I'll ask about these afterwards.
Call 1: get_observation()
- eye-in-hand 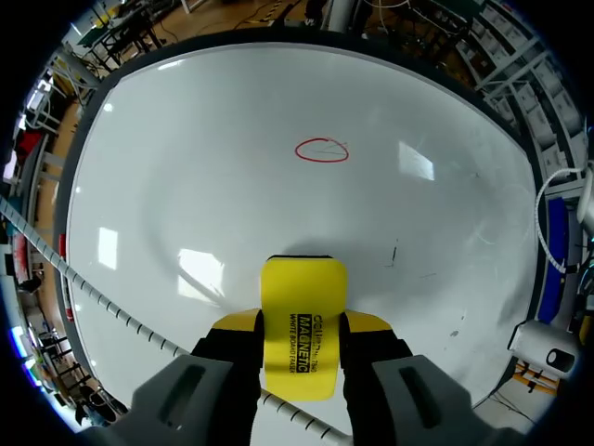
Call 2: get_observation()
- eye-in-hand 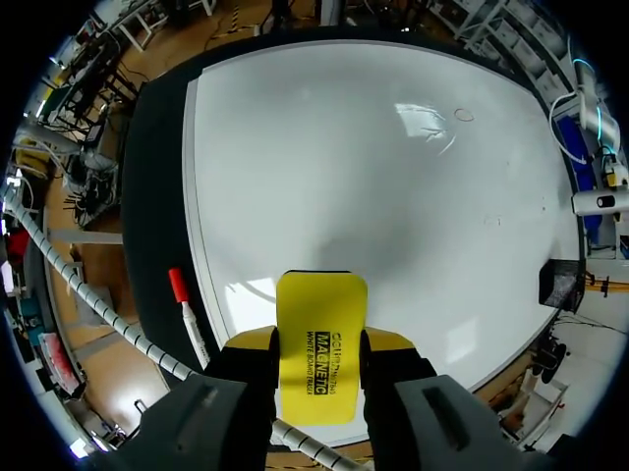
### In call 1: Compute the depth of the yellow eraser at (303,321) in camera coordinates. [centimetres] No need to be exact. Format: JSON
{"result_cm": 9}

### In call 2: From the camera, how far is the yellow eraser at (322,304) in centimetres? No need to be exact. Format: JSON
{"result_cm": 10}

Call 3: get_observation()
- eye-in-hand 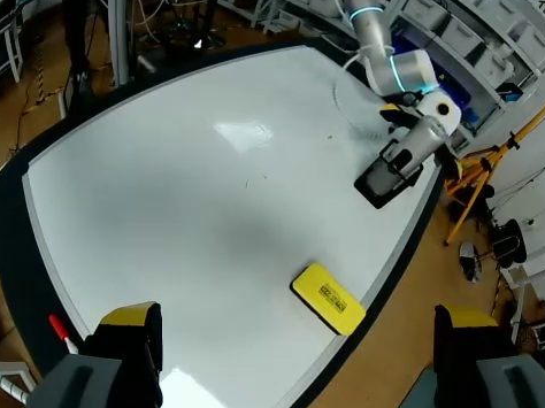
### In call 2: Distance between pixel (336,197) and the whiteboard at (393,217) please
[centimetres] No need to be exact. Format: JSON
{"result_cm": 6}

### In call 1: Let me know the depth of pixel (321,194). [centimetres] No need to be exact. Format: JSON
{"result_cm": 15}

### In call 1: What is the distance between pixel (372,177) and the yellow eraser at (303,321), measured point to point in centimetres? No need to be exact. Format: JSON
{"result_cm": 12}

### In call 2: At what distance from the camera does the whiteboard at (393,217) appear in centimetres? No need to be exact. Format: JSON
{"result_cm": 20}

